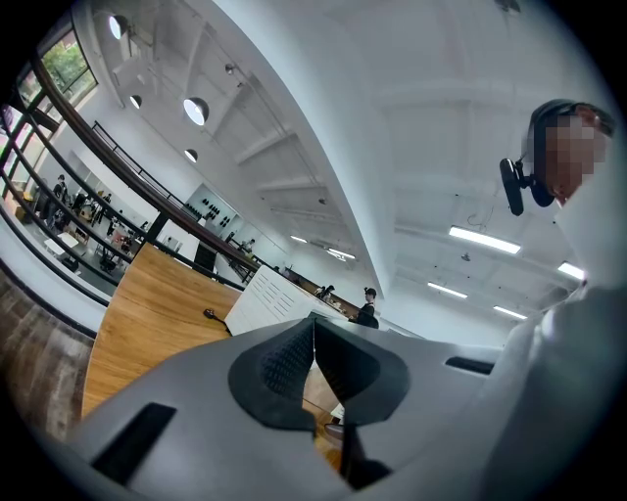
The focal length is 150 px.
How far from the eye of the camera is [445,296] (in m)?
3.851

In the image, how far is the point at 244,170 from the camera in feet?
16.405

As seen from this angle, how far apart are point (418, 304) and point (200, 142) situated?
9.031 m

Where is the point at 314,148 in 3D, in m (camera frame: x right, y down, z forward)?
(0.022, -0.907, 1.204)

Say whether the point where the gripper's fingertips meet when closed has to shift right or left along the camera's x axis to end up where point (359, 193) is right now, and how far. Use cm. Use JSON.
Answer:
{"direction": "right", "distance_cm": 58.2}

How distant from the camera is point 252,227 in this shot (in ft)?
19.366

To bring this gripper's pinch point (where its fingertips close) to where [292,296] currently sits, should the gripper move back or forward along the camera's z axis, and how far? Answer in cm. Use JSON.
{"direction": "forward", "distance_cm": 27.6}

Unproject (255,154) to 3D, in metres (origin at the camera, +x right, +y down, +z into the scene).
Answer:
(-1.732, -2.829, 3.884)

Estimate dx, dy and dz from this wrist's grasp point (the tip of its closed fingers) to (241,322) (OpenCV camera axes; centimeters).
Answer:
(-23.1, 18.3, 29.9)

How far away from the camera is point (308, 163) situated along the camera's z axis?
327.4cm

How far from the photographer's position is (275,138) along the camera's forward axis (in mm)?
3070

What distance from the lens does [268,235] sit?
623.7 cm

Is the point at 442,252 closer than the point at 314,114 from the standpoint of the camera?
No

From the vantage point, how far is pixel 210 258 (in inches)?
159.42

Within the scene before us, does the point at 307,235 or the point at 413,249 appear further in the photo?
the point at 307,235

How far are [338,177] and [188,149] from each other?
4.899 metres

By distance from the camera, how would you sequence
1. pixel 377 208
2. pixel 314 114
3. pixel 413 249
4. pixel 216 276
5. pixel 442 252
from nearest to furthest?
pixel 216 276, pixel 314 114, pixel 377 208, pixel 442 252, pixel 413 249

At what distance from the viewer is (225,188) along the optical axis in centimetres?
479.8

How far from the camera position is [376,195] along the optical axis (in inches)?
85.75

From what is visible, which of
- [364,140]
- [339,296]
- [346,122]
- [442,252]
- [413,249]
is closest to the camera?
[346,122]

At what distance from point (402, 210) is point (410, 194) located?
0.513 meters

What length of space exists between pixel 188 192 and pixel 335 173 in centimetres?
563.4

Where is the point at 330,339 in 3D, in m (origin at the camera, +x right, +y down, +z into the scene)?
(0.012, 0.060, 0.087)

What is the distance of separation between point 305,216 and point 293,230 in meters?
1.385

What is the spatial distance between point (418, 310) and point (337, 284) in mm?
3006

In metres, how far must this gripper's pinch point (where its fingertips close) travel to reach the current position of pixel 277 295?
0.327

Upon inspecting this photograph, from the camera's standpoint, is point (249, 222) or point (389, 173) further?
point (249, 222)
